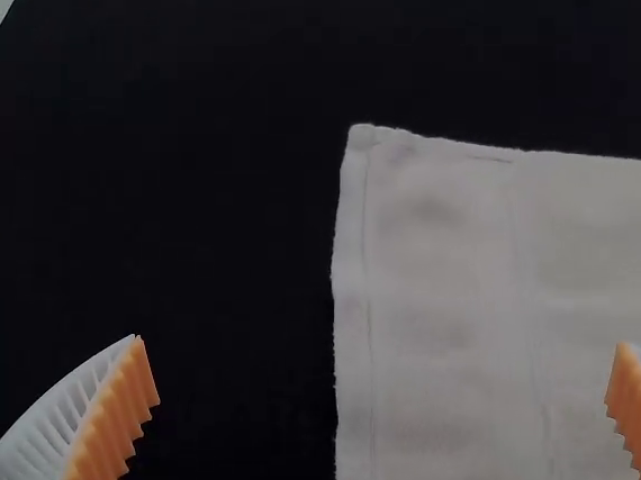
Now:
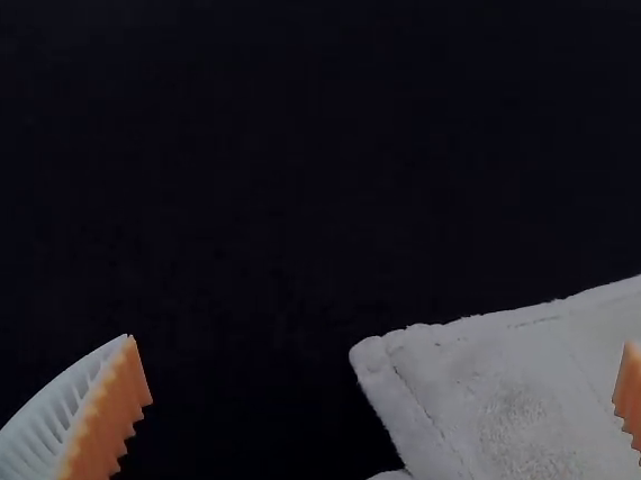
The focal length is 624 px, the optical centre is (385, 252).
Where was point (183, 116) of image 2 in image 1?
[210, 184]
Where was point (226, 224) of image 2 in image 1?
[240, 301]
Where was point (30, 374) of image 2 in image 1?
hidden
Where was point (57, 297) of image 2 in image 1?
[77, 355]
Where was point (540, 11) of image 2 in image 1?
[586, 79]
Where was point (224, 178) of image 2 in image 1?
[242, 253]
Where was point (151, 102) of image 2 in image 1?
[180, 167]
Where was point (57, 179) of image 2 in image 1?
[85, 239]
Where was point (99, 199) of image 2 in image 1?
[122, 264]
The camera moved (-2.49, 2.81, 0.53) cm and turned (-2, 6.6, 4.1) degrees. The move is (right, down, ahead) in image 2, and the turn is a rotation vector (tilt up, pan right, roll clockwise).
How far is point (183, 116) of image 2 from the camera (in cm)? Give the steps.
In image 1: (210, 184)
Lens distortion: too large to triangulate
Estimated depth ~ 26.8 cm
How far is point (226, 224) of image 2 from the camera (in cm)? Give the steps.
In image 1: (240, 301)
Lens distortion: small
Without the rotation = (240, 301) rotated by (2, -6.6, -4.1) degrees = (166, 294)
Disparity in y = 294 - 224 = 70 px
Pixels from centre = 294 - 252 = 42 px
Depth = (focal length * move down - pixels from centre * move ahead) / disparity = (624 * 2.81 - 42 * 0.53) / 70 = (1753.44 - 22.26) / 70 = 1731.18 / 70 = 24.7 cm
